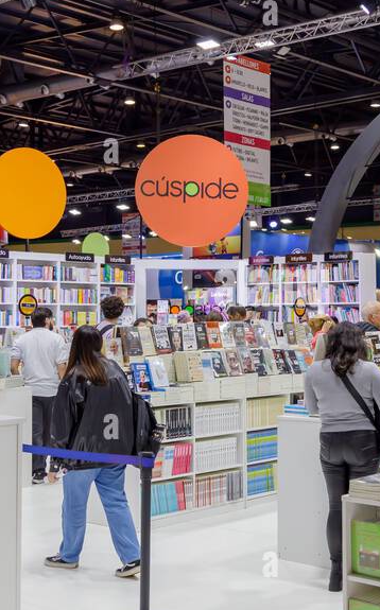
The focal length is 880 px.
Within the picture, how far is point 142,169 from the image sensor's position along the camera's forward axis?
25.2 ft

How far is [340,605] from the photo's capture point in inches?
200

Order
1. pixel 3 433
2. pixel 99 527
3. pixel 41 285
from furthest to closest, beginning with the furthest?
1. pixel 41 285
2. pixel 99 527
3. pixel 3 433

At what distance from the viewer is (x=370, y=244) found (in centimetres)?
1480

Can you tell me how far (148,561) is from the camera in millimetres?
4592

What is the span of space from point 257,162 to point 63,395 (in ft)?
17.2

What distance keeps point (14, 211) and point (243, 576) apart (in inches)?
141

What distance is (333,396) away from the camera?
5191 mm

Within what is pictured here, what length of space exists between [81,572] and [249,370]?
110 inches

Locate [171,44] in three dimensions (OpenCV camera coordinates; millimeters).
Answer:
(-282, -4299, 14881)

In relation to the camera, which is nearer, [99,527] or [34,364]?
[99,527]

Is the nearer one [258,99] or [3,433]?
[3,433]

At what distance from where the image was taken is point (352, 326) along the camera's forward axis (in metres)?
5.28

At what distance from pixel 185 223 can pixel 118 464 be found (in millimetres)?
2861

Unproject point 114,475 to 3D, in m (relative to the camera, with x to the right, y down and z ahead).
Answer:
(-0.47, 1.09, 5.64)

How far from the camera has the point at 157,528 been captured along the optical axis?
6.91m

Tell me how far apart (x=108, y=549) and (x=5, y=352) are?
13.6 feet

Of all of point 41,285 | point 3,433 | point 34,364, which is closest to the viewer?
point 3,433

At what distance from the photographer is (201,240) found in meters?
7.77

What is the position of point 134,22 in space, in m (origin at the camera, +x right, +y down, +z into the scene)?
(-0.76, -3.98, 12.81)

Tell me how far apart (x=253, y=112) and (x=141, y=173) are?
333 cm

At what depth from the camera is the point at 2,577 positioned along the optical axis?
4074 mm

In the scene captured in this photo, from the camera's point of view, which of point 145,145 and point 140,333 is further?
point 145,145
